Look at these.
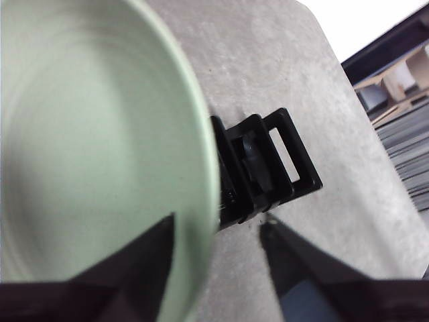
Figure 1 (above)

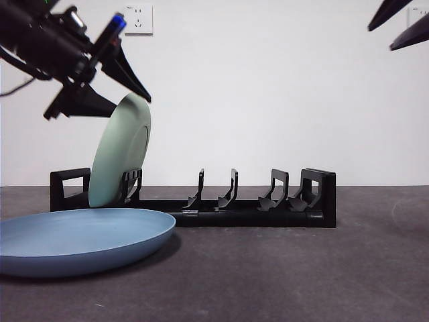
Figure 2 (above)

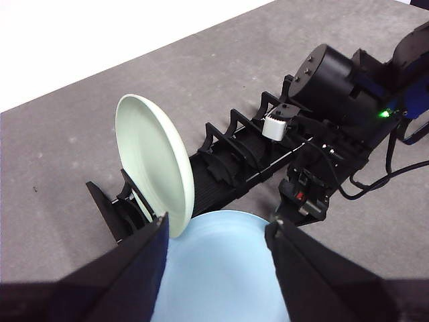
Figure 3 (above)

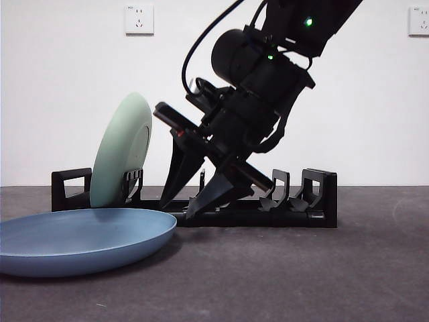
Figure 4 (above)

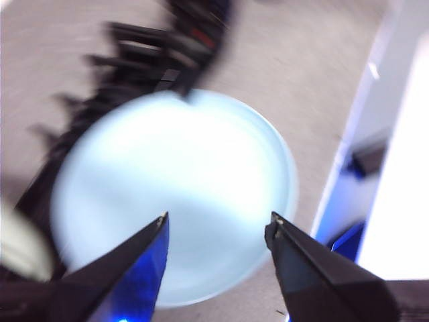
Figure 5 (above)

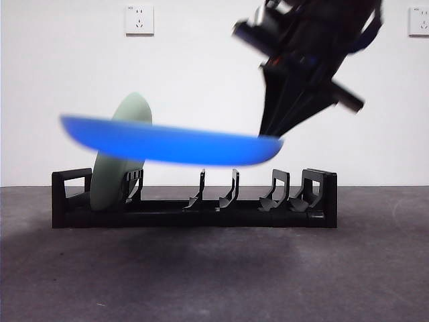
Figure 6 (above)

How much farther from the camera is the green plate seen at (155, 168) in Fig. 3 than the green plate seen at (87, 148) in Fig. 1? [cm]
27.9
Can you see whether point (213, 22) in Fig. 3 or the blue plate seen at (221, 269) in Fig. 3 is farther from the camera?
point (213, 22) in Fig. 3
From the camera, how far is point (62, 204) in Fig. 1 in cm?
18.5
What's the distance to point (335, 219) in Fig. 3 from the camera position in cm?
45.5
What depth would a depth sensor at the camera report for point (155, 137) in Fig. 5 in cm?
33.0
